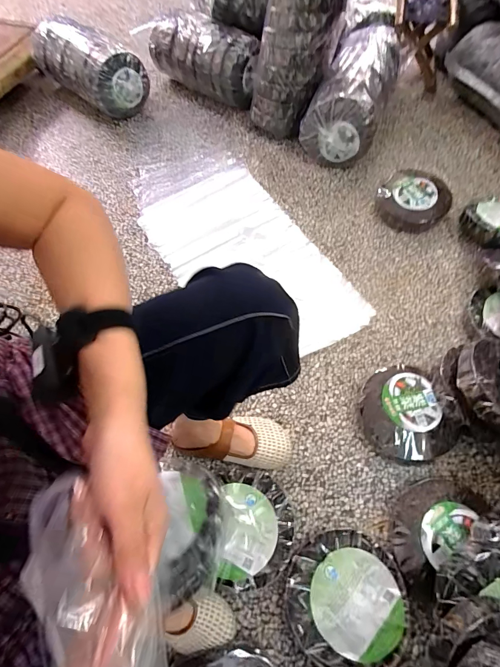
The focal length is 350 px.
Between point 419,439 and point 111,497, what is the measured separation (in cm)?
63.7

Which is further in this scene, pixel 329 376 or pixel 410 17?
pixel 410 17

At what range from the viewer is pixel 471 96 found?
122.8 cm

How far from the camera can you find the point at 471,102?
1.25 m

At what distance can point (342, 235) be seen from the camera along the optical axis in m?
1.00

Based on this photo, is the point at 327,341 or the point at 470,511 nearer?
the point at 470,511

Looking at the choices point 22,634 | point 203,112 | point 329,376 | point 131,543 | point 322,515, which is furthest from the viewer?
point 203,112

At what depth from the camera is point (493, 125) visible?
1174 millimetres

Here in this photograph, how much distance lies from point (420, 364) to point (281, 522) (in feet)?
1.54

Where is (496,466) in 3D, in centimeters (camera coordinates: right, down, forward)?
(49.8, 27.0, 70.5)

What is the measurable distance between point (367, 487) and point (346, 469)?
0.05m

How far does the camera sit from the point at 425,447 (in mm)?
693

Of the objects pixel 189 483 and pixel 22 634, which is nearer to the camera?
pixel 22 634

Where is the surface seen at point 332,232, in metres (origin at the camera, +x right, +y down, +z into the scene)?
(0.238, -0.292, 1.006)

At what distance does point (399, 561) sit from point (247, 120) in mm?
1340

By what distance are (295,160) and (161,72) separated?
69.4cm

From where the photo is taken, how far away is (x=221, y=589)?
0.64 metres

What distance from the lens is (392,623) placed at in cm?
57.4

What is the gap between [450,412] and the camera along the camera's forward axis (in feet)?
2.29

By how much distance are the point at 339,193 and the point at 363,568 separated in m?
0.96

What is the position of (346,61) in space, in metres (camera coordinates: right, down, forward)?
(0.297, -0.838, 1.075)

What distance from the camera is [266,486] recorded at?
2.226 feet

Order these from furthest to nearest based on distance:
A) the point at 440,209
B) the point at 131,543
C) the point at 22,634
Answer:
the point at 440,209, the point at 22,634, the point at 131,543
